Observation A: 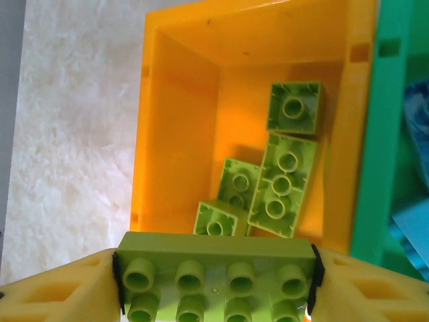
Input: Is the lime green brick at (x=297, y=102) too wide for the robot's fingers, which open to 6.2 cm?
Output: no
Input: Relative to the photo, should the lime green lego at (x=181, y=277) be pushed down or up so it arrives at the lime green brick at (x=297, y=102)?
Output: up
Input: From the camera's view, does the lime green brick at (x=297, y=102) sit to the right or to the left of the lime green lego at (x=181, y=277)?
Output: right
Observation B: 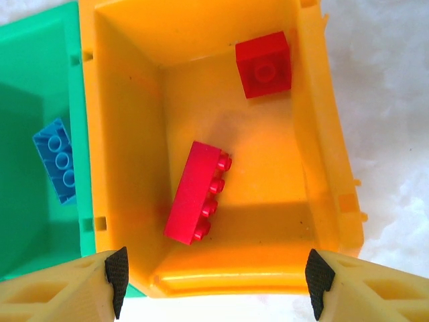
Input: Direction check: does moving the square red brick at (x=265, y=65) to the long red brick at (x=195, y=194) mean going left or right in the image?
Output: left
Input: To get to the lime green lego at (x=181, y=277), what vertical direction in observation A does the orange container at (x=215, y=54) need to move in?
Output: down
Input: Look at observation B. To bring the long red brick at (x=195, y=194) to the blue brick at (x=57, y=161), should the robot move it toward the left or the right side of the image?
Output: left
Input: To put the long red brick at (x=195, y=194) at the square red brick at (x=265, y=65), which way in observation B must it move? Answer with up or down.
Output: up
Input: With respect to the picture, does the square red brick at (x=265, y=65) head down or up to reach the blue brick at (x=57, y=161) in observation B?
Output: down
